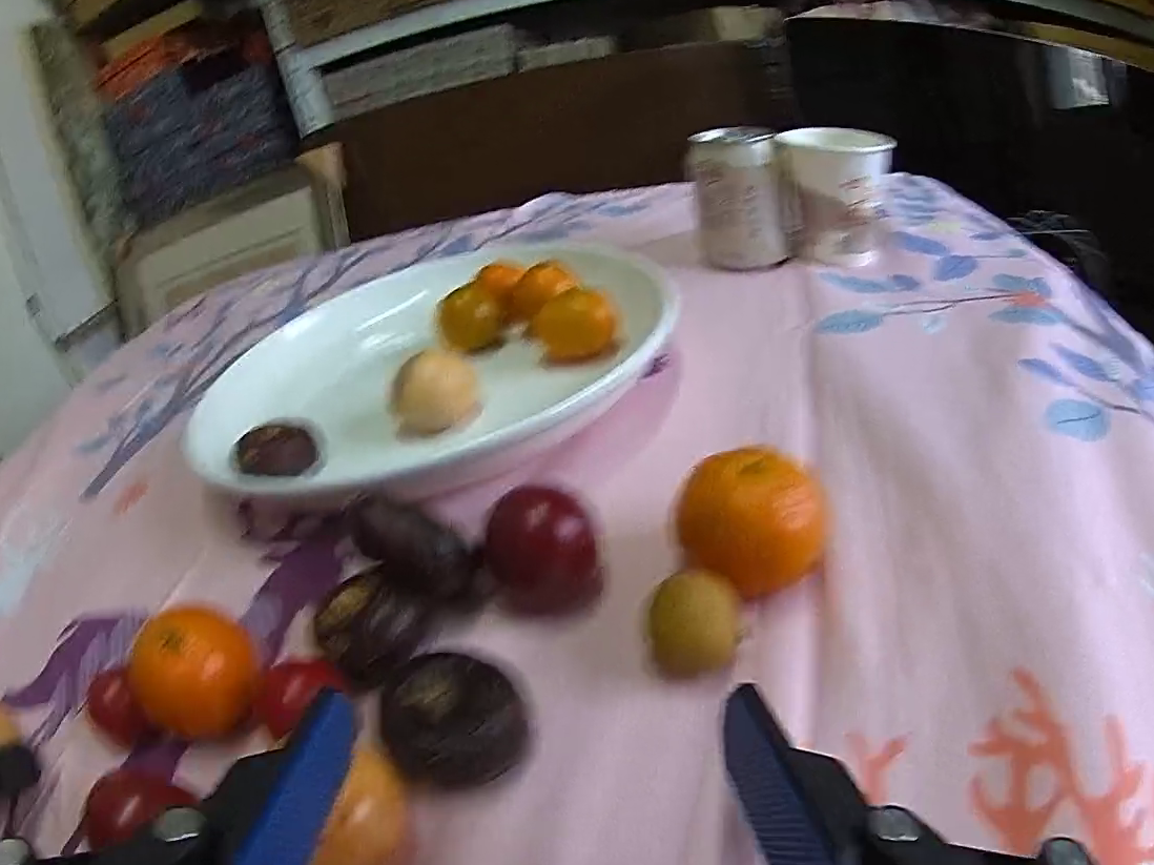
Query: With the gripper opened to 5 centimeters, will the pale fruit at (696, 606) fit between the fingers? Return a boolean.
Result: True
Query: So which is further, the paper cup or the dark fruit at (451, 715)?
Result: paper cup
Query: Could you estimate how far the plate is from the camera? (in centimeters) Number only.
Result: 37.4
